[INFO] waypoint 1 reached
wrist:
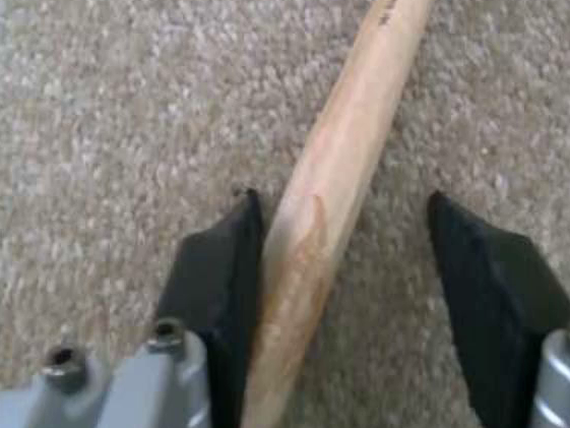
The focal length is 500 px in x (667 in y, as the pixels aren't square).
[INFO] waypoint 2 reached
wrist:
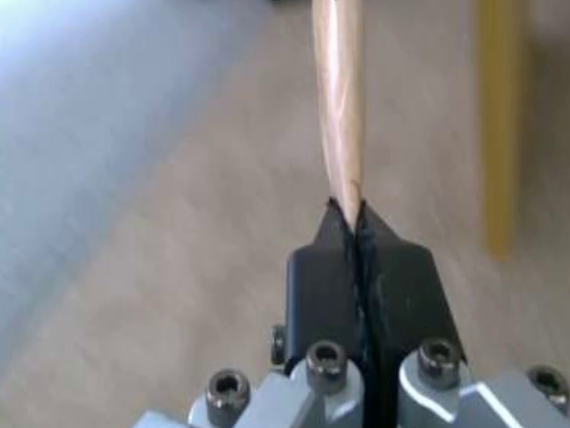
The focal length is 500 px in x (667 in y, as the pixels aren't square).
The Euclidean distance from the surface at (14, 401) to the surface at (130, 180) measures 373mm.
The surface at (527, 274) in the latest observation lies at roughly 487mm from the camera.
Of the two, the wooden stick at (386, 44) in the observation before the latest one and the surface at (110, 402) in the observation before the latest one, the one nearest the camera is the surface at (110, 402) in the observation before the latest one.
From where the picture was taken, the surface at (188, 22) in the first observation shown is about 172mm away.
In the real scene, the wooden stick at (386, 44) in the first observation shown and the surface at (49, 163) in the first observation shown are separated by 106mm, point to point.
